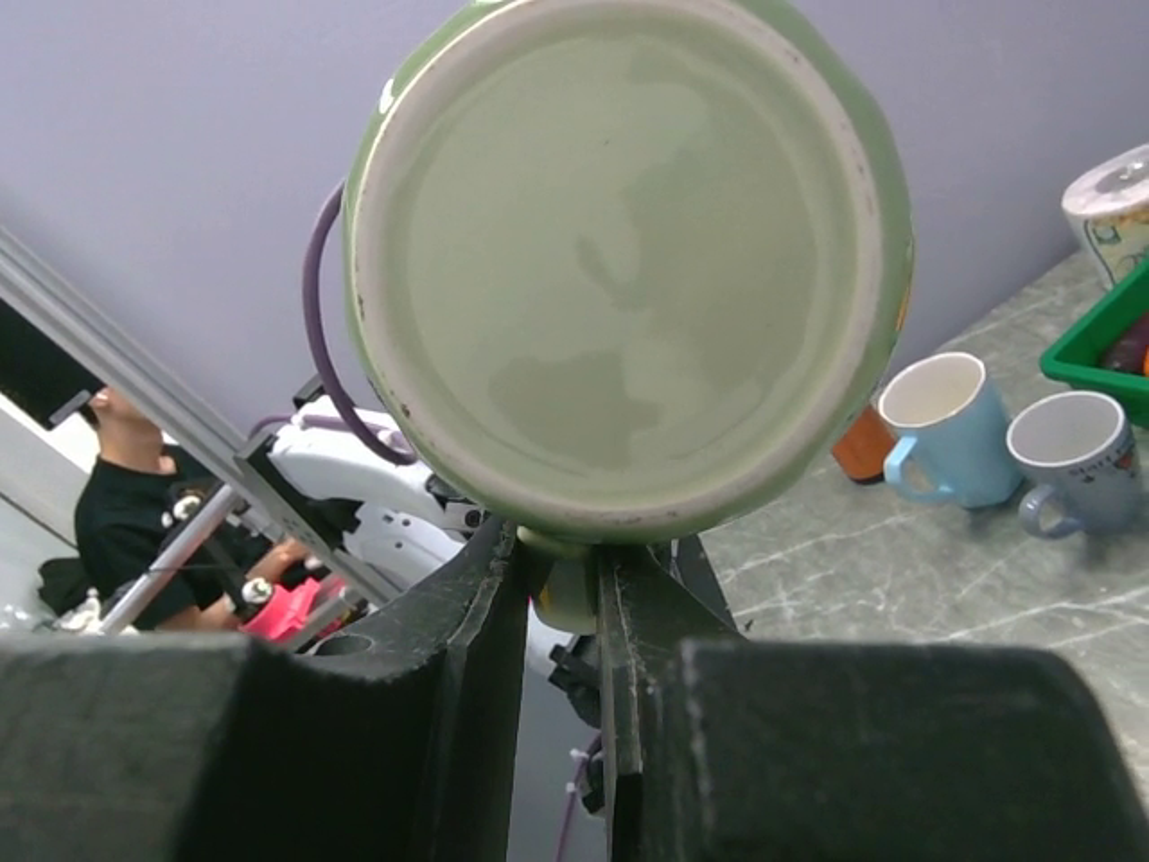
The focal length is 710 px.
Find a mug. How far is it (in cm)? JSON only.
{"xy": [943, 404], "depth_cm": 54.8}
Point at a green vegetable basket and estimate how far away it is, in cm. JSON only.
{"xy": [1070, 360], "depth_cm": 55.9}
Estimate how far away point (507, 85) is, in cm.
8.7
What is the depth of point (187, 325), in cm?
70.7
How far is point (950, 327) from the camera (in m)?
0.792
